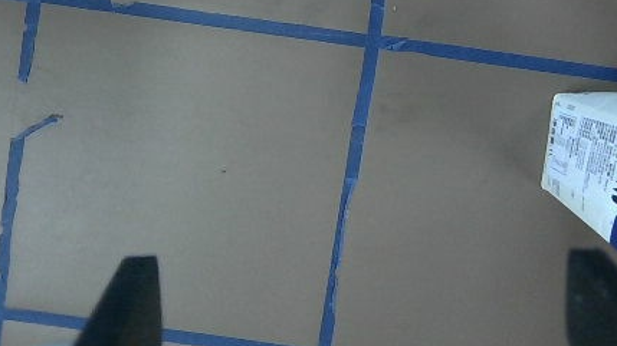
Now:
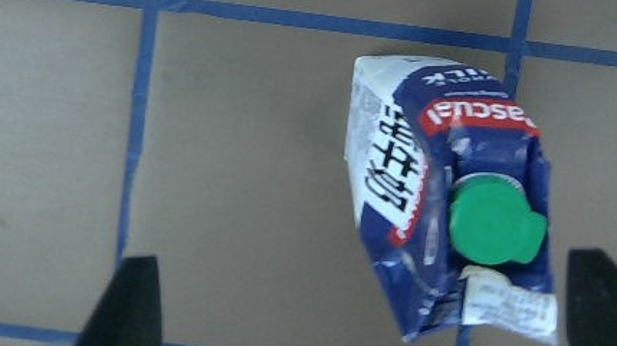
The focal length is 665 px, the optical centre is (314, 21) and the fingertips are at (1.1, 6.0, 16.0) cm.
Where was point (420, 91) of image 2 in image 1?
out of view
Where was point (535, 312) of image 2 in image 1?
out of view
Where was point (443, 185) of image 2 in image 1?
out of view
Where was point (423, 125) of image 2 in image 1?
out of view
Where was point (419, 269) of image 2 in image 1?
out of view
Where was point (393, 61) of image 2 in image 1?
[610, 96]
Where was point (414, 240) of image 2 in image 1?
out of view
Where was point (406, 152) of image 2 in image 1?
out of view
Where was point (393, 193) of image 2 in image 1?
out of view
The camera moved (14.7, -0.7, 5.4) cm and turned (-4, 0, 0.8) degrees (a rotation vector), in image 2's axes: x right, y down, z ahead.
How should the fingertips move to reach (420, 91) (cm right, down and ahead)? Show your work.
Same point in image 1: out of view, so can't triangulate
Depth by eye ≈ 29.8 cm
Right of the camera = (x - centre x) * depth / focal length = (420 - 314) * 29.8 / 665 = 4.8 cm
Down from the camera = (y - centre y) * depth / focal length = (91 - 21) * 29.8 / 665 = 3.1 cm
Offset = (right, down, depth) - fingertips = (4.8, 3.1, 29.8) - (1.1, 6.0, 16.0) = (3.7, -2.9, 13.8) cm
Would the fingertips close on that exact spot? no
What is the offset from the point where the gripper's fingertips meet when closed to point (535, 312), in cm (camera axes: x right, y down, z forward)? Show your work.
Same point in image 1: out of view, so can't triangulate
Depth by eye ≈ 24.1 cm
Right of the camera = (x - centre x) * depth / focal length = (535 - 314) * 24.1 / 665 = 8.0 cm
Down from the camera = (y - centre y) * depth / focal length = (312 - 21) * 24.1 / 665 = 10.5 cm
Offset = (right, down, depth) - fingertips = (8.0, 10.5, 24.1) - (1.1, 6.0, 16.0) = (6.9, 4.5, 8.1) cm
Would the fingertips close on that exact spot? no
